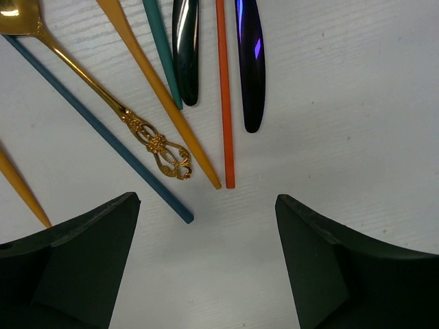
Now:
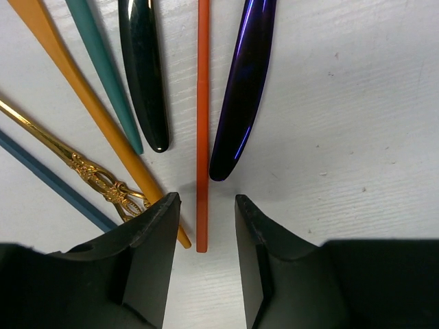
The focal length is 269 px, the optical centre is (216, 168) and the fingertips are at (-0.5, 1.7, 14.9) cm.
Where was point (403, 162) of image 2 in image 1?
[374, 114]
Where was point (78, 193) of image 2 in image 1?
[124, 145]
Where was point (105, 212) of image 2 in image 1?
[144, 161]
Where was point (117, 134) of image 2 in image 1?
[164, 93]
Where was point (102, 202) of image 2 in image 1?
[144, 152]
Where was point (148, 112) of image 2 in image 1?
[185, 72]
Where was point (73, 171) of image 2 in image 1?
[124, 124]
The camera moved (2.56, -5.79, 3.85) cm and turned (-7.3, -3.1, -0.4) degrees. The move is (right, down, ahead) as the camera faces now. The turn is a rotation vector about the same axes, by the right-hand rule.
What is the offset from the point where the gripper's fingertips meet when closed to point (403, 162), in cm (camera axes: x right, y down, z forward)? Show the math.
Match in image 1: (374, 114)
Lens distortion: small
With the camera's turn undone = (374, 114) rotated by (7.3, 3.1, 0.4) degrees = (401, 76)
Shift in y = 76 - 162 = -86 px
Pixels from centre = 76 - 168 = -92 px
Depth = (focal length × move down - pixels from centre × move ahead) / shift = (269 × (-5.79) - (-92) × 3.85) / (-86) = (-1557.51 - (-354.2)) / (-86) = -1203.31 / (-86) = 14.0 cm
Right of the camera = (x - centre x) × depth / focal length = (403 - 216) × 14.0 / 269 = 9.7 cm
Down from the camera = (y - centre y) × depth / focal length = (162 - 168) × 14.0 / 269 = -0.3 cm
Offset = (right, down, depth) - fingertips = (9.7, -0.3, 14.0) - (-0.5, 1.7, 14.9) = (10.2, -2.0, -0.9) cm
Would closing now pinch that exact spot? no
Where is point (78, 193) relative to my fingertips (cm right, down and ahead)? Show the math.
Match in image 1: (124, 145)
Lens distortion: small
With the camera's turn undone = (124, 145) rotated by (7.3, 3.1, 0.4) degrees = (139, 110)
Shift in y = 110 - 193 = -83 px
Pixels from centre = 110 - 168 = -58 px
Depth = (focal length × move down - pixels from centre × move ahead) / shift = (269 × (-5.79) - (-58) × 3.85) / (-83) = (-1557.51 - (-223.3)) / (-83) = -1334.21 / (-83) = 16.1 cm
Right of the camera = (x - centre x) × depth / focal length = (78 - 216) × 16.1 / 269 = -8.3 cm
Down from the camera = (y - centre y) × depth / focal length = (193 - 168) × 16.1 / 269 = 1.5 cm
Offset = (right, down, depth) - fingertips = (-8.3, 1.5, 16.1) - (-0.5, 1.7, 14.9) = (-7.8, -0.2, 1.2) cm
Would closing now pinch that exact spot? no
